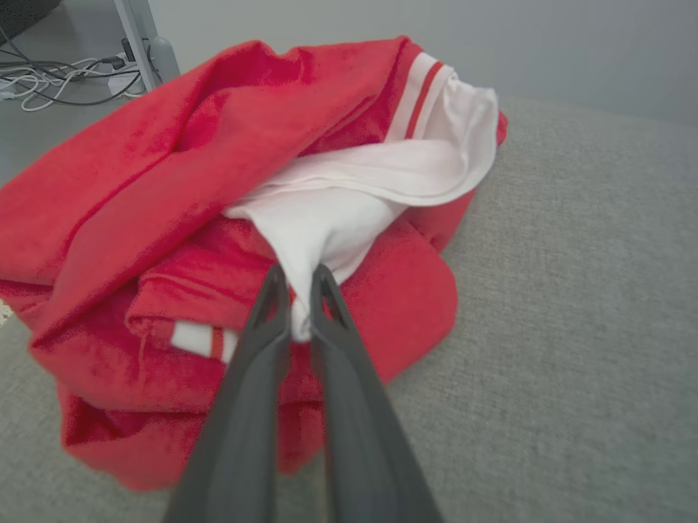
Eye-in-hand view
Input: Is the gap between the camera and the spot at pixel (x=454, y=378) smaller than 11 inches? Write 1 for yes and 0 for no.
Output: 1
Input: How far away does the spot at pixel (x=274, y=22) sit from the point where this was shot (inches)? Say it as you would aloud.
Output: Twenty-one inches
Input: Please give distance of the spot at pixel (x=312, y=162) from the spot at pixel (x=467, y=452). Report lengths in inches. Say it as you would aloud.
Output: Five inches
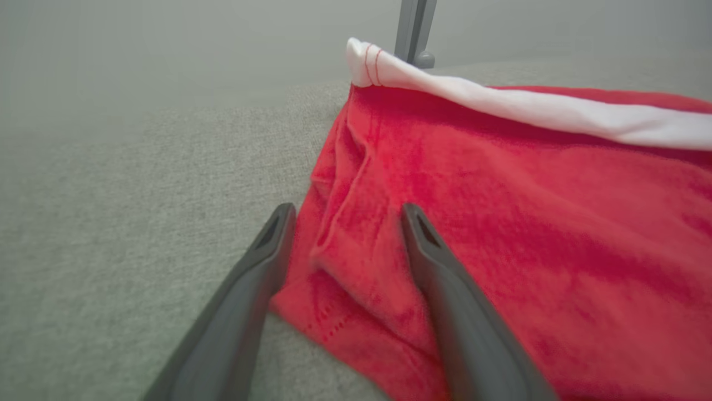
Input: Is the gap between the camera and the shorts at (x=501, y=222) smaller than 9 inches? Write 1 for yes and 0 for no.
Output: 1
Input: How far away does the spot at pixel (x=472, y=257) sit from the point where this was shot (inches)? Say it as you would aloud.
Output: Four inches
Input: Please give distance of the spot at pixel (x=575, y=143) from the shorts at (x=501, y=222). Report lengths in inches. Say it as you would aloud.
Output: Three inches
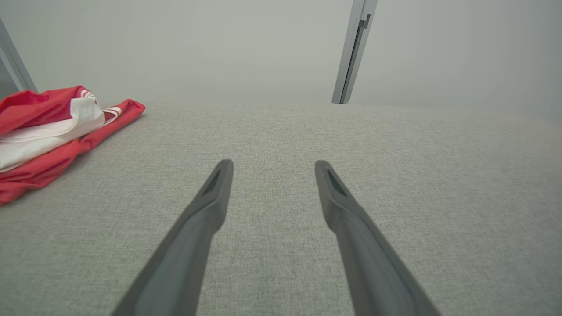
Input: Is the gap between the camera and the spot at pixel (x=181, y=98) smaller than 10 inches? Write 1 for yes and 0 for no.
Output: 0
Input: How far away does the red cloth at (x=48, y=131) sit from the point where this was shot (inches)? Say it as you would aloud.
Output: Nine inches
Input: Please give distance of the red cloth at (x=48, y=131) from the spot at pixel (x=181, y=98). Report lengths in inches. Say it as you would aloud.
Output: Twenty inches
